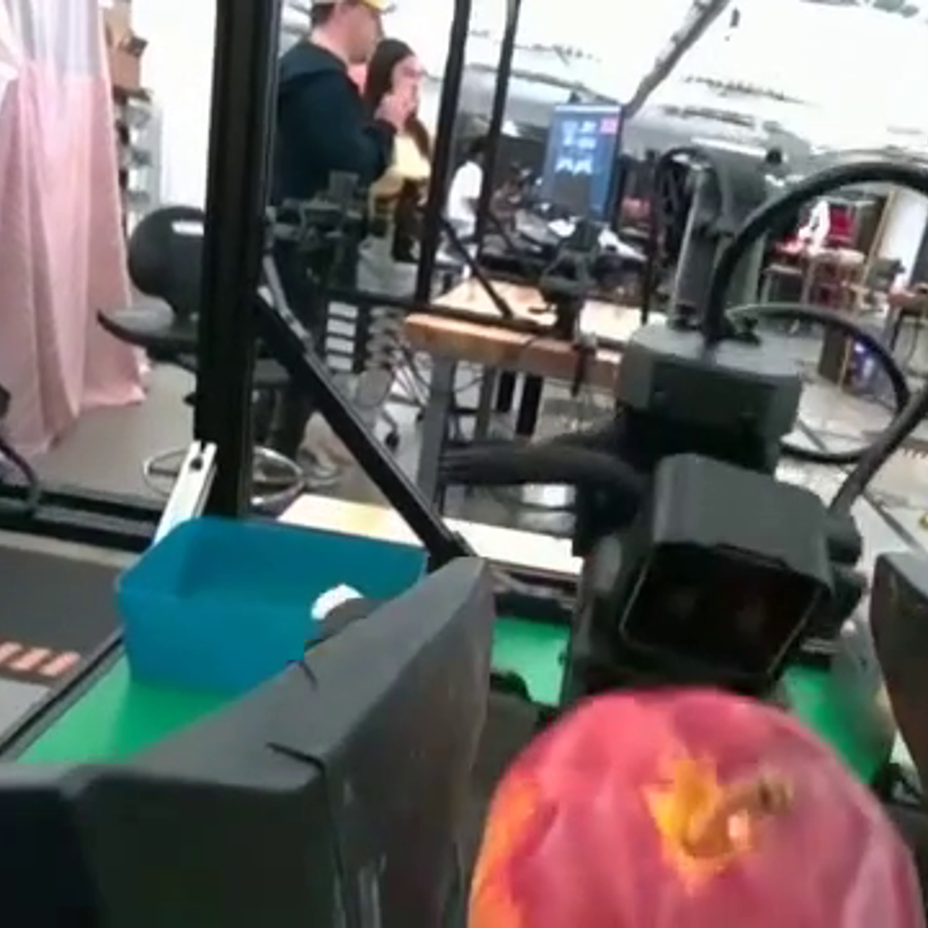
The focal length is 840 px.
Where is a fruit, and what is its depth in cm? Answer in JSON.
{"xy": [697, 805], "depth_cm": 12.2}
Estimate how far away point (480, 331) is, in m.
2.117
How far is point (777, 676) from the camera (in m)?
0.228
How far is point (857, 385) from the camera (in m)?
6.272
